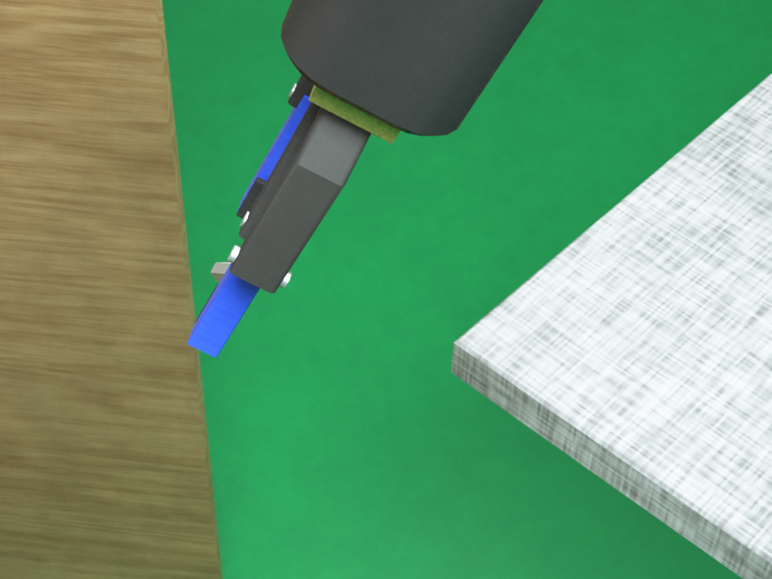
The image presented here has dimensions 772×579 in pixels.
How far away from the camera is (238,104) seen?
204.0 centimetres

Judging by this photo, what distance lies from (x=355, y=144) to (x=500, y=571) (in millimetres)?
1247

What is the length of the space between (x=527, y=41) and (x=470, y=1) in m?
1.835

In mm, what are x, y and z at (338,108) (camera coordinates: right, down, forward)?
(-11, -42, 363)

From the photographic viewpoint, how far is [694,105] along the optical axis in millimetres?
2058

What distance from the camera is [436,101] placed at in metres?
0.353

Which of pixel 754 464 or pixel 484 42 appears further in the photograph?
pixel 754 464

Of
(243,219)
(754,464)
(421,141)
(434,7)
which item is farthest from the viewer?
(421,141)

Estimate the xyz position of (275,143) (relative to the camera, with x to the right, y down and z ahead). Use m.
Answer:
(-0.033, -0.044, 0.472)

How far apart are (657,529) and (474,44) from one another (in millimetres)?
1328

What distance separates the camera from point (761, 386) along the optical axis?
2.800 ft

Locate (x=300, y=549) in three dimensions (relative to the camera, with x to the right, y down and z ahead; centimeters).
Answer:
(-8.7, 26.4, 158.4)

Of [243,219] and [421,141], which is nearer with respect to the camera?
[243,219]

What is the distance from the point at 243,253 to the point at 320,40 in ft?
0.224

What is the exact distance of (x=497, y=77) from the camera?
2088 mm

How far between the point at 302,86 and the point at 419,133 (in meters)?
0.104

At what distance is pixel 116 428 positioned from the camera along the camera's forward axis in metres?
1.193

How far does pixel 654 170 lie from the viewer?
197.3cm

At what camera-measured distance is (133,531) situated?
1298mm

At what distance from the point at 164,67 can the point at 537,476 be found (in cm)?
84.8

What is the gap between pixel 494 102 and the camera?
2.053 meters

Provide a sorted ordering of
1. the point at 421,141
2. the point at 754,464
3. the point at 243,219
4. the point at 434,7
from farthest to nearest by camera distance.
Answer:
the point at 421,141
the point at 754,464
the point at 243,219
the point at 434,7
